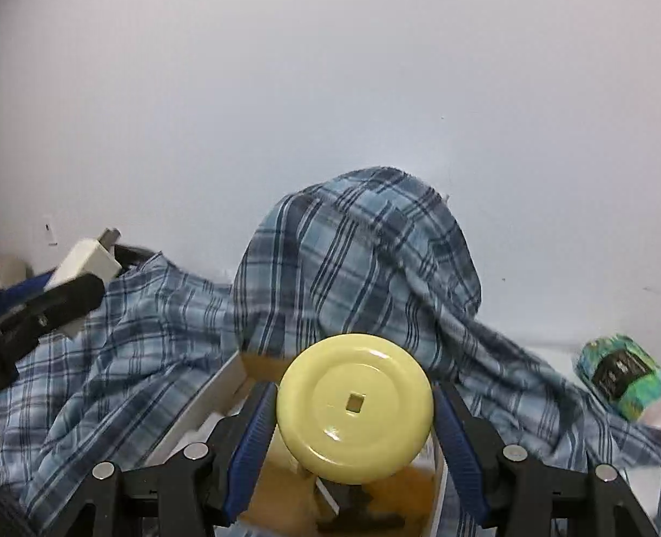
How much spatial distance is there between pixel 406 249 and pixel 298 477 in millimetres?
228

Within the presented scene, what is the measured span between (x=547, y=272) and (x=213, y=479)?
0.45 meters

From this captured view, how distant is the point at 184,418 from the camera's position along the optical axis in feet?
0.91

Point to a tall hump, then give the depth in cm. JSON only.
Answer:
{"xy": [358, 249], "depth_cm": 30.2}

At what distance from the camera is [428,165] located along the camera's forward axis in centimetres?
39.0

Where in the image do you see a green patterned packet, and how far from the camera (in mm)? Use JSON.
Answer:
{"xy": [623, 376], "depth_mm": 259}

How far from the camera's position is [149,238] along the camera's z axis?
58.0cm

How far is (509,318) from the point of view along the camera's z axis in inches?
16.74

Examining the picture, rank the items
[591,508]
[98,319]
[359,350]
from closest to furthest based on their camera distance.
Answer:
1. [591,508]
2. [359,350]
3. [98,319]

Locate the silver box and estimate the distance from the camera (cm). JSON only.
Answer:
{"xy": [85, 263], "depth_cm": 15.4}

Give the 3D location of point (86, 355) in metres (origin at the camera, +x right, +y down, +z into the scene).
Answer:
(-0.341, 0.108, 0.360)

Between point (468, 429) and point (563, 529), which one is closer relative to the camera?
point (468, 429)

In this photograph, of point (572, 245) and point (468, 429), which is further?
point (572, 245)

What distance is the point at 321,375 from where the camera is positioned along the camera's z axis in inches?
4.62

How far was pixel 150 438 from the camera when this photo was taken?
288 mm

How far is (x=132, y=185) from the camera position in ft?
1.80

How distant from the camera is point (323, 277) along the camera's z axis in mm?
309

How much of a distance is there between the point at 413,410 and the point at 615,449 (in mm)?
282

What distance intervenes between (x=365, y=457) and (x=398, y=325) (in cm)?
21.9

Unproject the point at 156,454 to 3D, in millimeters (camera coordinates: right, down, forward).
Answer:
(-159, 160, 233)
